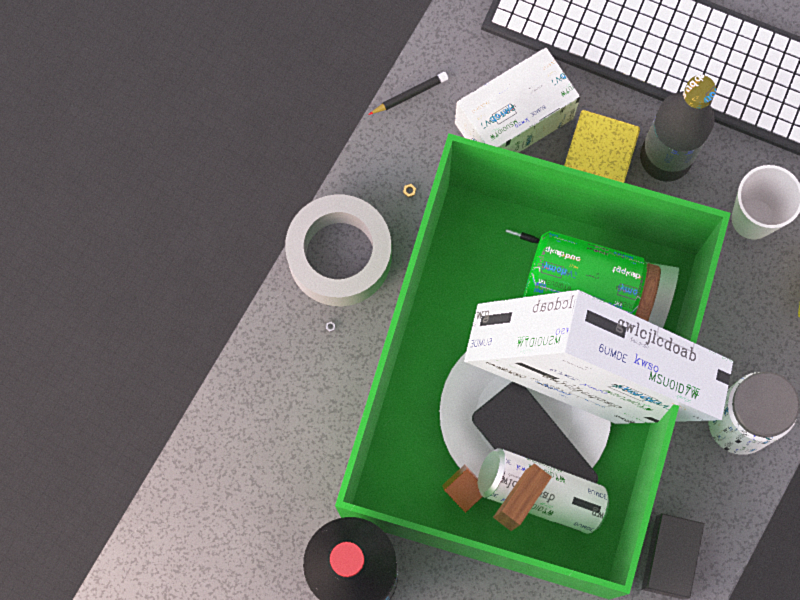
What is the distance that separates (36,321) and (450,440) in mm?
985

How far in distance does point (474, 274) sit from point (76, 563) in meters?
0.943

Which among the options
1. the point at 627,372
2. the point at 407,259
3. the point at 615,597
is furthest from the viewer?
the point at 407,259

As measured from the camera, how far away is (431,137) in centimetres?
190.3

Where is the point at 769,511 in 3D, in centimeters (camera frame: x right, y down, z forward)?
(40.1, 22.9, 181.3)

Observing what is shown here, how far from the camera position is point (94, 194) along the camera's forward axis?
2.611 meters

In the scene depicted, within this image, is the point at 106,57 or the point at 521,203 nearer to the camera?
the point at 521,203

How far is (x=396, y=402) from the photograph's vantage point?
183.7 cm

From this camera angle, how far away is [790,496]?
250.7 cm

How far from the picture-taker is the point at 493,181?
5.986ft

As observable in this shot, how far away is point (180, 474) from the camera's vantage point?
1.825m

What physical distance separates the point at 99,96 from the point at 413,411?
3.429 ft

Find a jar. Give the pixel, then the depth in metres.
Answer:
(756,413), 1.692 metres

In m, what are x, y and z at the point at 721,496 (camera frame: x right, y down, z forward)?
(0.349, 0.214, 1.817)

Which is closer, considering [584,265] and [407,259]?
[584,265]

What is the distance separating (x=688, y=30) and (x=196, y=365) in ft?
3.265

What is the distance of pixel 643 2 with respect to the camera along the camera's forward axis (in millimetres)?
1920

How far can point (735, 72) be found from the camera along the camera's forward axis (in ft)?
6.231
